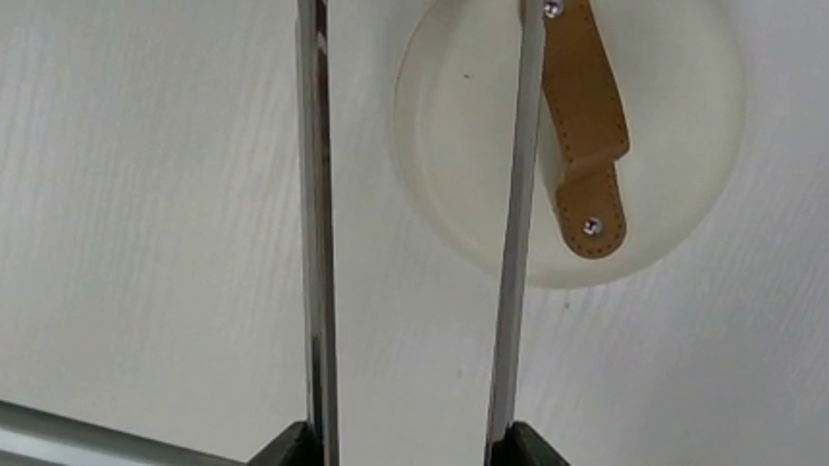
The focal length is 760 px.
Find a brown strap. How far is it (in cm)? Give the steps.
Location: (577, 77)
Endpoints: (552, 117), (621, 110)
Size in the image = sqrt((621 - 552)^2 + (117 - 110)^2) = 69 px
Actual size: about 1.9 cm
Depth = focal length * actual size / size in the image = 760 * 1.9 / 69 = 20.9 cm
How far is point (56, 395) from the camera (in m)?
0.277
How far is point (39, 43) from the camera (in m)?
0.235
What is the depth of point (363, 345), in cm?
27.0
